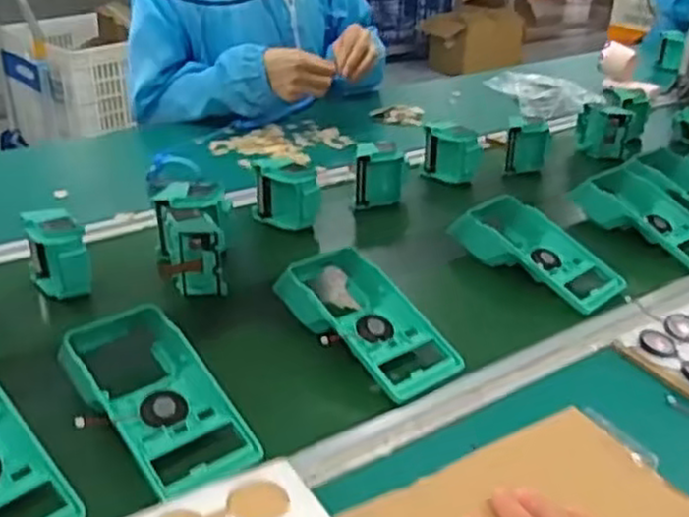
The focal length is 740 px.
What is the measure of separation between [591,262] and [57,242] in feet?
1.84

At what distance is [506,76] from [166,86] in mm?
652

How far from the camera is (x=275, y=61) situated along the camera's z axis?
3.772 feet

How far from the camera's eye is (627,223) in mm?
910

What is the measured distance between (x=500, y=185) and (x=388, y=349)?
1.693 feet

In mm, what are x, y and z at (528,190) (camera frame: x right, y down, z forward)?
(285, -106, 1128)

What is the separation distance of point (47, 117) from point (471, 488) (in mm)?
2564

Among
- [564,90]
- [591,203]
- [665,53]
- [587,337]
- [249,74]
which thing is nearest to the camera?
[587,337]

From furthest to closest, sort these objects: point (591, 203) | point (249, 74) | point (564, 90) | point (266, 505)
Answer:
point (564, 90), point (249, 74), point (591, 203), point (266, 505)

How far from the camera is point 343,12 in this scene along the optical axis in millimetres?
1387

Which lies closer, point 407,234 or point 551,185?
point 407,234

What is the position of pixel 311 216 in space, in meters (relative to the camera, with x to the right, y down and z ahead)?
(-0.040, -0.050, 0.877)

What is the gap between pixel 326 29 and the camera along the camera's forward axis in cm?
138.9

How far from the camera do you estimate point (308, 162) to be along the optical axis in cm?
110.4

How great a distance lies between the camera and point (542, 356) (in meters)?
0.67

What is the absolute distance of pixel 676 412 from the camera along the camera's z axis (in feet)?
2.00

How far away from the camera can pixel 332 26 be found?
54.75 inches

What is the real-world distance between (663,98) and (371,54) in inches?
27.42

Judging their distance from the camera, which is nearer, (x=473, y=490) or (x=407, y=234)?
(x=473, y=490)

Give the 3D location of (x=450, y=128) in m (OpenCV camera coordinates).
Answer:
(0.146, -0.179, 1.005)

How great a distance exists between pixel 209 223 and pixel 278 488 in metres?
0.36

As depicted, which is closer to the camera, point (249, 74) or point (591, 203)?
point (591, 203)

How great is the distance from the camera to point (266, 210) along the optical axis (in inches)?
35.88
